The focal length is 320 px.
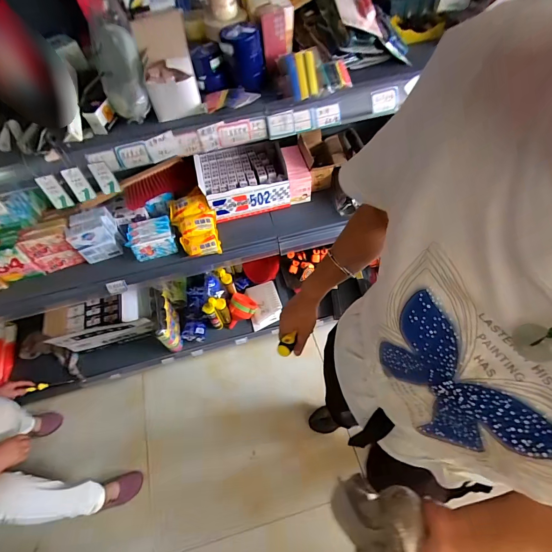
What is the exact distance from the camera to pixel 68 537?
1.18 meters

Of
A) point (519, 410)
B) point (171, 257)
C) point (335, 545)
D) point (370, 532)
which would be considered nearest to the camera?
point (519, 410)

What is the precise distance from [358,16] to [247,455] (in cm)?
146.7

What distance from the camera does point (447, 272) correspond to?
0.786ft

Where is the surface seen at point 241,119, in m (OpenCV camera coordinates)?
(-0.065, -0.292, 0.598)

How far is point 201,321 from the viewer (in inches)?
55.80

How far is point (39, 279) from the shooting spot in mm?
934

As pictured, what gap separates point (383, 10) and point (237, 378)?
1.32 metres

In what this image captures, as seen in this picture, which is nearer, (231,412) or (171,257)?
(171,257)

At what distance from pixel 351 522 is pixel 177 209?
838 mm

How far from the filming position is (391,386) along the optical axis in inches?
14.70

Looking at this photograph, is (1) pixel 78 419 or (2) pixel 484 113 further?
(1) pixel 78 419

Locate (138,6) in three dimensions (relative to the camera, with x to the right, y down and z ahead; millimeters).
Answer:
(-264, -515, 615)

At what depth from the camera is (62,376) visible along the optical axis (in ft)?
4.54

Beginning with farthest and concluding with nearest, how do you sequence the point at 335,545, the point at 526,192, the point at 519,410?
the point at 335,545, the point at 519,410, the point at 526,192

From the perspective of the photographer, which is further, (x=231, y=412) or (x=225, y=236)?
(x=231, y=412)

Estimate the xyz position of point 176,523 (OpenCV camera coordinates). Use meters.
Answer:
(-0.376, 0.936, 1.214)

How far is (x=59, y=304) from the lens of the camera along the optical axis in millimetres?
940

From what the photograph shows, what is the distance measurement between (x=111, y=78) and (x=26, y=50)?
20.1 centimetres

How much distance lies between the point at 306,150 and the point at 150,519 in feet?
4.79

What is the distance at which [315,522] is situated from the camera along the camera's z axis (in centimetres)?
119.7

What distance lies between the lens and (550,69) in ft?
0.56

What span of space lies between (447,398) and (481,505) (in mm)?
265
